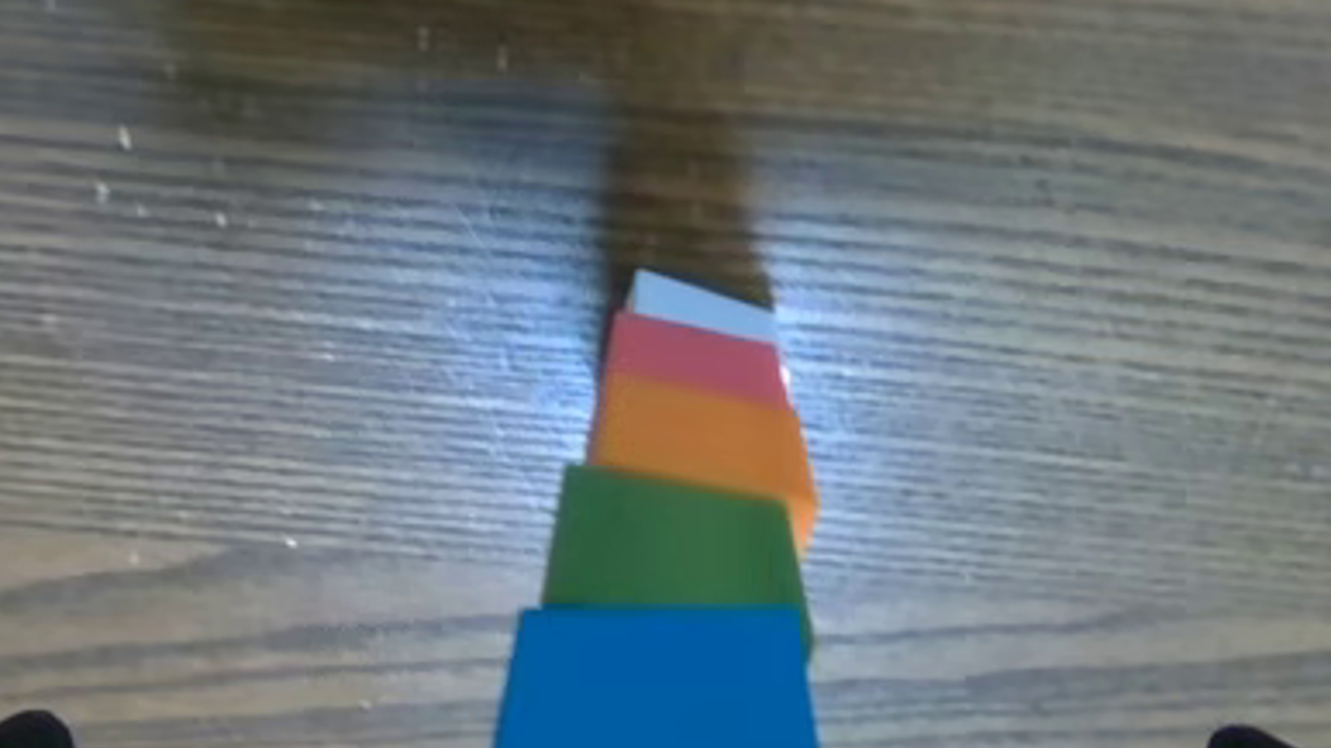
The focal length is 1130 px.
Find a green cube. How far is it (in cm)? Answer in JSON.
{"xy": [660, 542], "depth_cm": 11.9}
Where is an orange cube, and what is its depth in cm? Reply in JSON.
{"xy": [684, 436], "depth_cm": 13.7}
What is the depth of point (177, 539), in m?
0.223
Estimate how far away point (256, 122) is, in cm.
18.7
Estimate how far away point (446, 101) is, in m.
0.185
